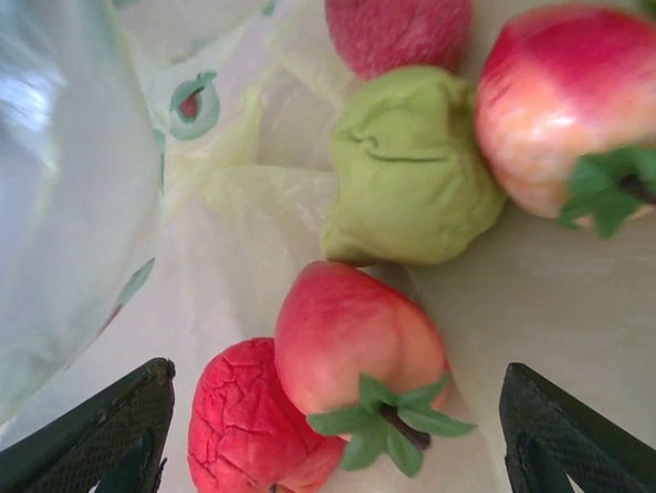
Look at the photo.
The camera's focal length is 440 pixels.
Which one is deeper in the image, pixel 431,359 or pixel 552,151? pixel 431,359
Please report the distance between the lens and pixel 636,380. about 12.6 centimeters
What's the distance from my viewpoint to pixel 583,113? about 10.2 centimeters
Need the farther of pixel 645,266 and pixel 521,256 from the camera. pixel 521,256
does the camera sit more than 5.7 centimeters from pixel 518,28 yes
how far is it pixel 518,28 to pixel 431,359 about 10.2 centimeters
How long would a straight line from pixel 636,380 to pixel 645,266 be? about 3.4 centimeters
